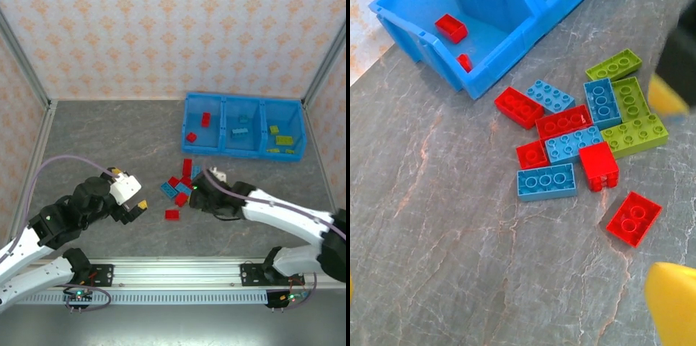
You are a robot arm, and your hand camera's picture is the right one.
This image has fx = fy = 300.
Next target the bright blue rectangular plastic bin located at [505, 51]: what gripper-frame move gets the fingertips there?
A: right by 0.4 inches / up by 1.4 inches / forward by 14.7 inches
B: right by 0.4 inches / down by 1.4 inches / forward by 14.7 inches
A
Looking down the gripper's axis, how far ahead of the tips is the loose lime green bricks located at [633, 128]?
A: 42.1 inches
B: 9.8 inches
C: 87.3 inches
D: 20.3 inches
B
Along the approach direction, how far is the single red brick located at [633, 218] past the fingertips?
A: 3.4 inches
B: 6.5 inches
B
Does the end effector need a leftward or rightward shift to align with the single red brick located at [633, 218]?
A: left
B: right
B
